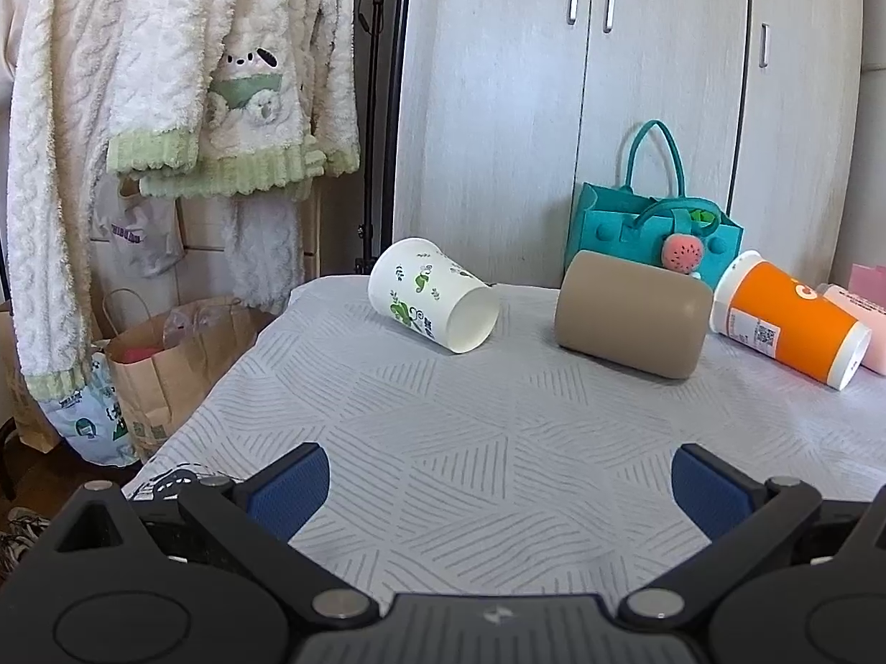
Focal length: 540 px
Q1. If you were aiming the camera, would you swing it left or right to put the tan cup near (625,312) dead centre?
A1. Right

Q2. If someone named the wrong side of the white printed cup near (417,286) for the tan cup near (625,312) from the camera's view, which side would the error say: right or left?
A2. Left

